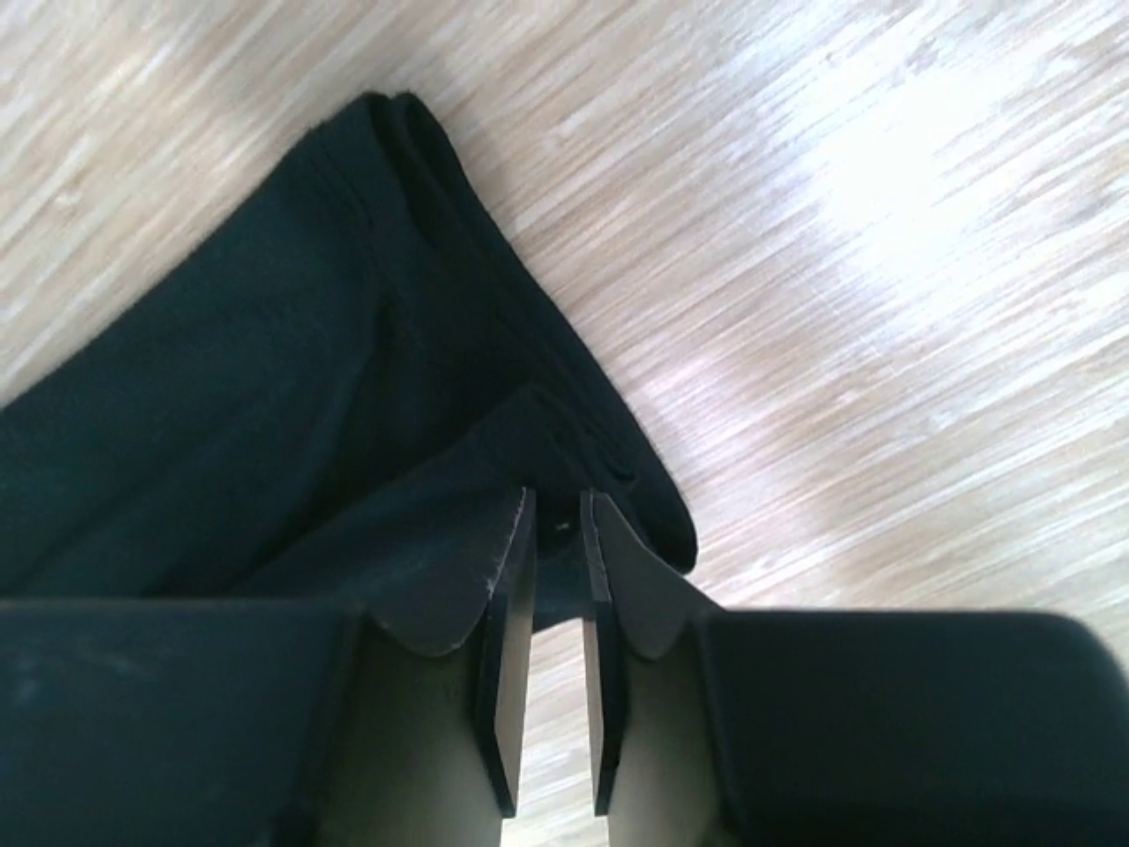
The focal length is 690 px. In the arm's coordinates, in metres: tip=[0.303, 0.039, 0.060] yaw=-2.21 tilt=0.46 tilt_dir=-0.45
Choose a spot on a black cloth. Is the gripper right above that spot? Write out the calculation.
Black cloth: pixel (355, 366)
Spot straight below the gripper: (571, 425)
Gap right in the image ~ -0.058 m
Gap up in the image ~ 0.016 m
Image right, in the arm's axes = (cos(yaw), sin(yaw)) = (cos(-2.21), sin(-2.21)) = (-0.597, -0.803)
Image up, in the arm's axes = (-sin(yaw), cos(yaw)) = (0.803, -0.597)
Move = gap right * image right + gap up * image up = -0.058 * (-0.597, -0.803) + 0.016 * (0.803, -0.597) = (0.047, 0.037) m
Goal = tip + move = (0.303, 0.039) + (0.047, 0.037) = (0.350, 0.076) m
Length of the move = sqrt(0.047**2 + 0.037**2) = 0.060 m
Lined up (within 0.02 m)? 0.060 >= 0.02, so no
